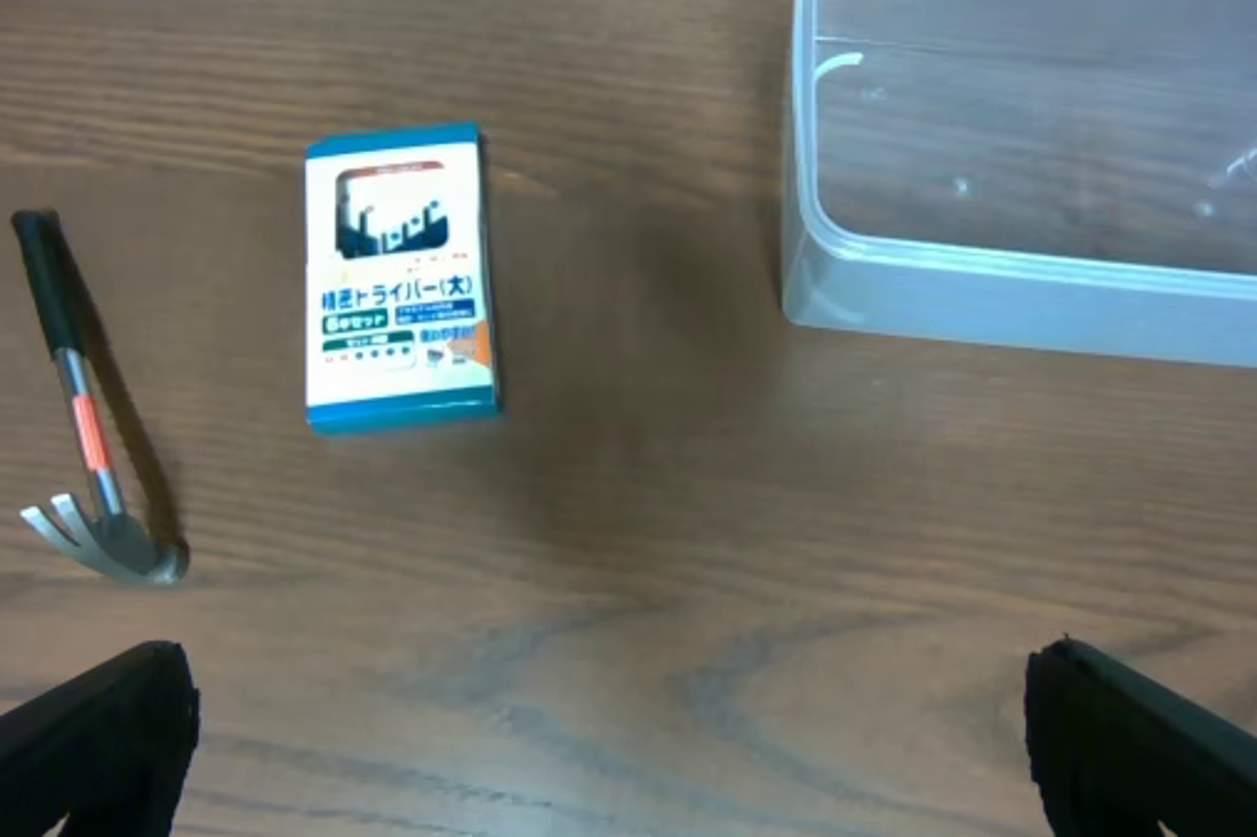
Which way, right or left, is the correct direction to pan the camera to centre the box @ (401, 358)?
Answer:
left
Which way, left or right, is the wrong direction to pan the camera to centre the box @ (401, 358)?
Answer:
right
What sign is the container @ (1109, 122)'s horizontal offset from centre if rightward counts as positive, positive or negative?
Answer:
positive
